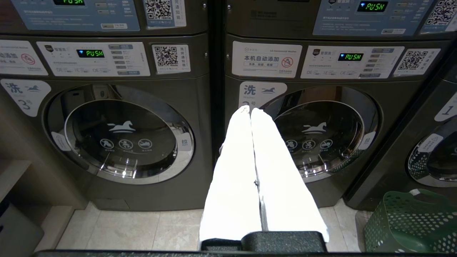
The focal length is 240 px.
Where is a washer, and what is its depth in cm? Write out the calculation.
Pixel: (119, 114)
Endpoints: (31, 124), (210, 122)
Apparent span = sqrt((210 - 31)^2 + (124 - 122)^2) = 179 px
True span: about 63.2 cm
Distance = focal length * true span / apparent span = 240 * 63.2 / 179 = 84.7 cm
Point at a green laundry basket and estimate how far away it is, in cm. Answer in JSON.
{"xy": [411, 225], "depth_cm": 117.3}
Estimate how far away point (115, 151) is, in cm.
95.9
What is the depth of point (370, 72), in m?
0.705
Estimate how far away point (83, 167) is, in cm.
100.6
